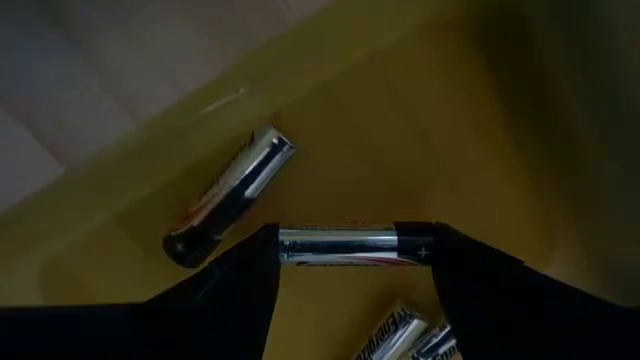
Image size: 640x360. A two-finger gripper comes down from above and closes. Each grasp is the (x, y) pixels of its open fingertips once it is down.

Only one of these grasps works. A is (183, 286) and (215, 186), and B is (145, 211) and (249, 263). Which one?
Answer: B

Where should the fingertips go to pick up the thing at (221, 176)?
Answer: [[185, 152], [280, 226]]

